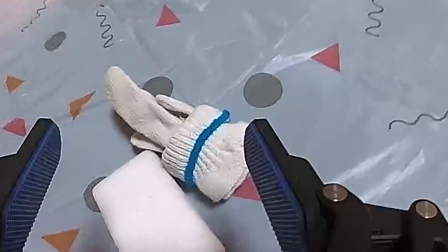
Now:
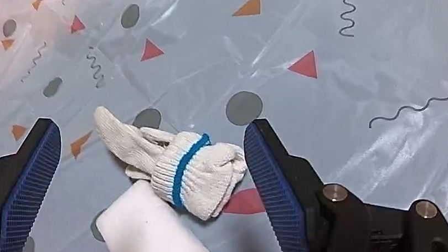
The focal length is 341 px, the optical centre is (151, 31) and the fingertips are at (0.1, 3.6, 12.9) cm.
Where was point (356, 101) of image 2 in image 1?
[377, 101]
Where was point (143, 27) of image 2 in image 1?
out of view
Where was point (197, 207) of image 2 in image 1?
[210, 187]
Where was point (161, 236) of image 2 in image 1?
[166, 215]
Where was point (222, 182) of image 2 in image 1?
[241, 163]
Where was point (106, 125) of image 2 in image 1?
[118, 87]
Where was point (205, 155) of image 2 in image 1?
[226, 133]
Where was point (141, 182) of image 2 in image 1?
[148, 153]
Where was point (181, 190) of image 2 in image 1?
[196, 166]
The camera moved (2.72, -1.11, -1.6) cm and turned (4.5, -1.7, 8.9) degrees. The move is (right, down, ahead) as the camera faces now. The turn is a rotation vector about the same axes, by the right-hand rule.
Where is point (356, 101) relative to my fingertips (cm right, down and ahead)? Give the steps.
Same point in image 1: (377, 101)
Lens distortion: too large to triangulate
Depth ≈ 20.8 cm
Right of the camera ≈ 14.7 cm
Down from the camera ≈ 5.0 cm
From the fingertips = (right, down, depth) - fingertips = (14.7, 5.0, 20.8) - (0.1, 3.6, 12.9) = (14.6, 1.4, 7.9) cm
Between the fingers? no
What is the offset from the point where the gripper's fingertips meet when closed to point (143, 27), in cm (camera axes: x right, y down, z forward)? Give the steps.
Same point in image 1: out of view, so can't triangulate
Depth ≈ 38.7 cm
Right of the camera = (x - centre x) * depth / focal length = (143 - 151) * 38.7 / 341 = -0.9 cm
Down from the camera = (y - centre y) * depth / focal length = (27 - 31) * 38.7 / 341 = -0.5 cm
From the fingertips = (right, down, depth) - fingertips = (-0.9, -0.5, 38.7) - (0.1, 3.6, 12.9) = (-1.0, -4.1, 25.8) cm
Between the fingers? no
